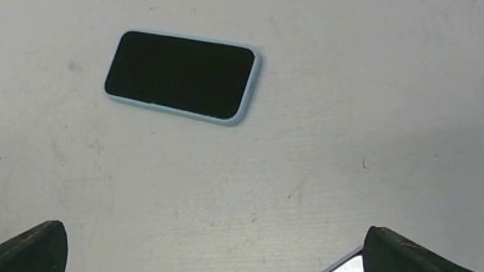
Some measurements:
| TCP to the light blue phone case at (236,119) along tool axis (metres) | 0.23 |
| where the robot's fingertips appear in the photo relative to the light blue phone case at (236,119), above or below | below |
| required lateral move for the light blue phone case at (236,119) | right |
